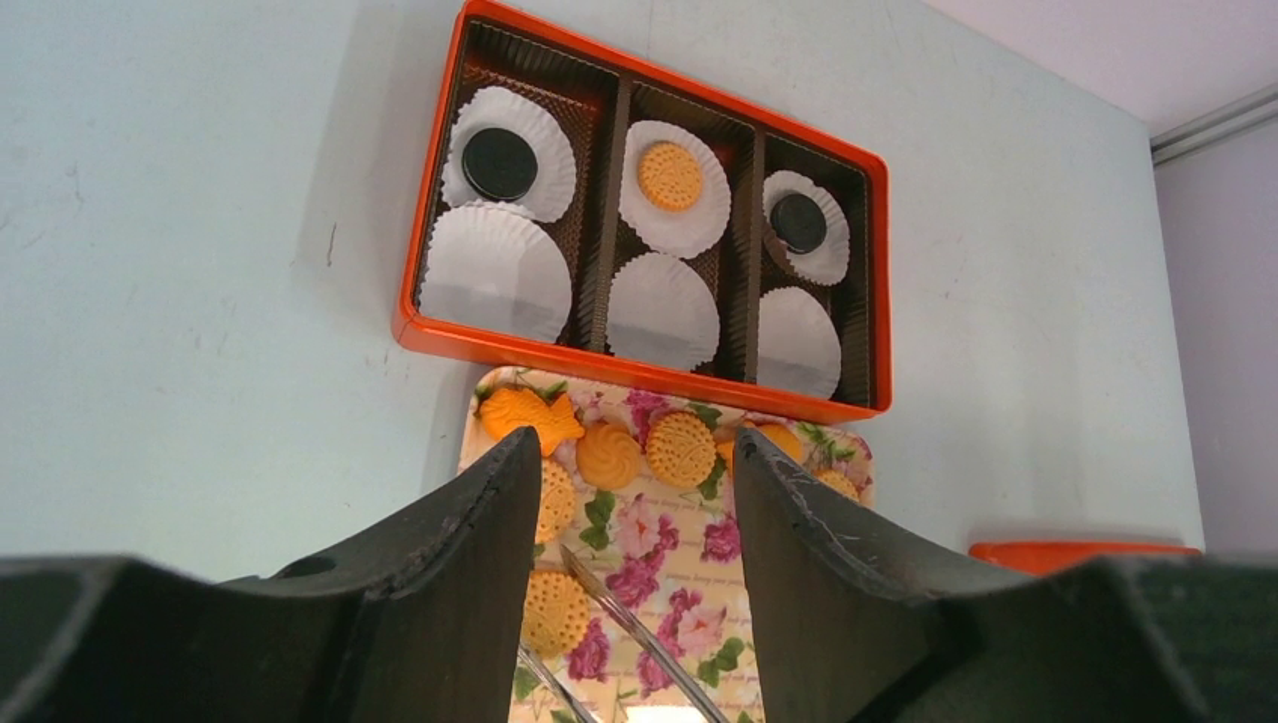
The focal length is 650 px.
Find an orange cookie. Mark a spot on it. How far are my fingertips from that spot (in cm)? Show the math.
Where the fingertips would meet: at (635, 441), depth ≈ 14.9 cm
Orange cookie: at (513, 410), depth ≈ 36.5 cm
Forward = object depth - fingertip depth = 36.5 - 14.9 = 21.6 cm
Right of the fingertips ≈ -7.1 cm
Down from the fingertips ≈ 0.9 cm
Distance = √(forward² + right² + down²) = √(21.6² + (-7.1)² + 0.9²) = 22.8 cm
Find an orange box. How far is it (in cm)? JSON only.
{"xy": [787, 142], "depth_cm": 46.5}
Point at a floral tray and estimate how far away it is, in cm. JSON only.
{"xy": [654, 535], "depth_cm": 40.3}
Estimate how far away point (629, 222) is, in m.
0.426
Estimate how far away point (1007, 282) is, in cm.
61.2
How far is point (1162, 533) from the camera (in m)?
0.641
